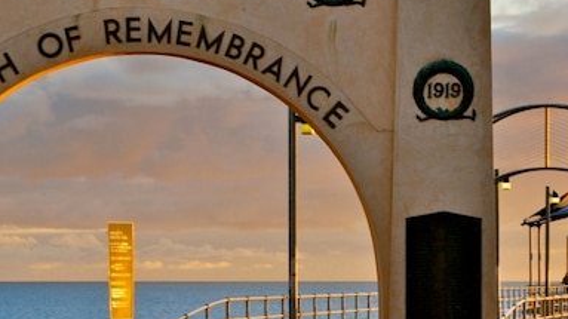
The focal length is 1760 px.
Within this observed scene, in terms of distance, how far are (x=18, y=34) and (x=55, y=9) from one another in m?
0.42

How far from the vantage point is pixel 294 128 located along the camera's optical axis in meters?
31.6

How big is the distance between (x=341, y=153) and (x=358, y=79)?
2.34ft

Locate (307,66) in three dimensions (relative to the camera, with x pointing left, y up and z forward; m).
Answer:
(-0.22, 0.88, 16.51)

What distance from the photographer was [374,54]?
1655 cm

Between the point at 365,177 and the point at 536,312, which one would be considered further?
the point at 536,312

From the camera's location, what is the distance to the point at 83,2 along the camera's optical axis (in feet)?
54.3

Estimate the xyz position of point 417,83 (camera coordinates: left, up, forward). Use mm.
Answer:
(-1244, 705, 16372)

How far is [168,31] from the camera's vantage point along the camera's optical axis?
1655 centimetres

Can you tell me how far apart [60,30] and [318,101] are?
2.49m

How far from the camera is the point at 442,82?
16.4 metres

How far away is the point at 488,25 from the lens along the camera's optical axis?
1647cm

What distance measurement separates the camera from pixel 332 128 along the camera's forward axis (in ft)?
54.1

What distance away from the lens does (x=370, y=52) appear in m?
16.6

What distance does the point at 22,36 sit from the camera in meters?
16.4

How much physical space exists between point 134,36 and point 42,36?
85cm

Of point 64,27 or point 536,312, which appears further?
point 536,312

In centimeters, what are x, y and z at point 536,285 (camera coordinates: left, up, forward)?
(-990, -495, 6864)

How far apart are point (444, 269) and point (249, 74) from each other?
8.45 ft

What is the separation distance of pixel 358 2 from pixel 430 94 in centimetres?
112
